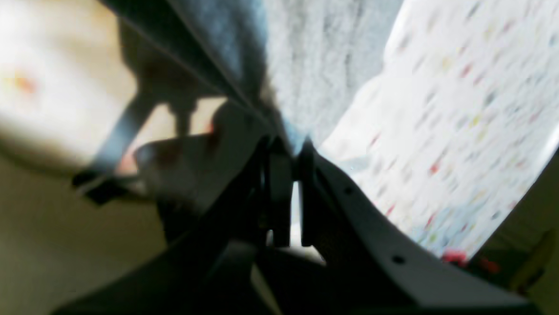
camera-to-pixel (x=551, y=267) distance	105.0 centimeters
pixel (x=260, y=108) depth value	10.3 centimeters
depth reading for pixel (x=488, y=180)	28.6 centimeters
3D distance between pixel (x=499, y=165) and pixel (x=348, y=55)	28.3 centimeters
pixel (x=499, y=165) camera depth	28.7 centimeters
